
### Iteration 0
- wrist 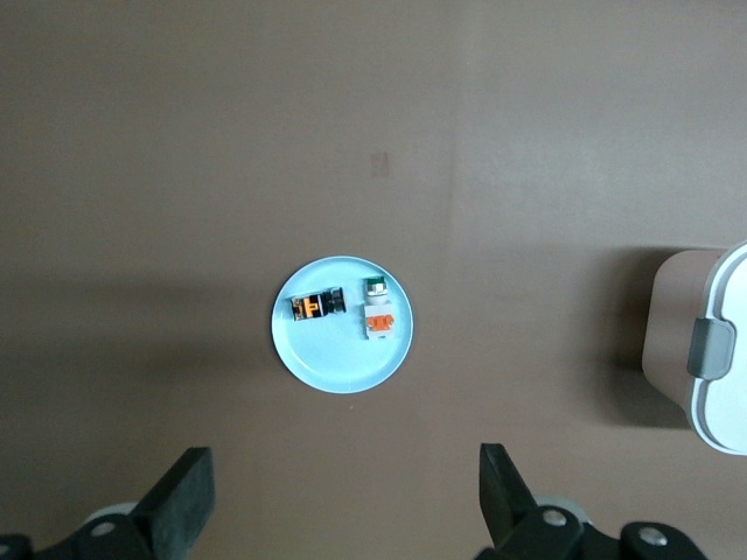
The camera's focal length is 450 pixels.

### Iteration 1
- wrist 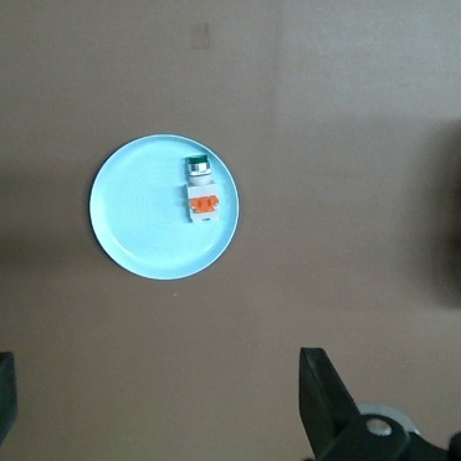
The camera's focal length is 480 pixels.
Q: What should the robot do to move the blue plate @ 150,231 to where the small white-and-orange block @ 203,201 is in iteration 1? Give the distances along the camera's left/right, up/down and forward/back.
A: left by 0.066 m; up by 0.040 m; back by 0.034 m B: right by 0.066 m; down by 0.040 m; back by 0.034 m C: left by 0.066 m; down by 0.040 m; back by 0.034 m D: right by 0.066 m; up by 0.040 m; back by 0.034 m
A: D
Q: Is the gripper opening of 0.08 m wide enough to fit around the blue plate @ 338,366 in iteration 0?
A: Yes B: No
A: B
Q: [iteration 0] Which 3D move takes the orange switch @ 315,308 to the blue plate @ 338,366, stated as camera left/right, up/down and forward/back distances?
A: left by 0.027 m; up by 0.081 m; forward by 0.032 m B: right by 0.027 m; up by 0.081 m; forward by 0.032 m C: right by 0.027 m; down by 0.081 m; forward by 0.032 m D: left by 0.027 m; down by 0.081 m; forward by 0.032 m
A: C
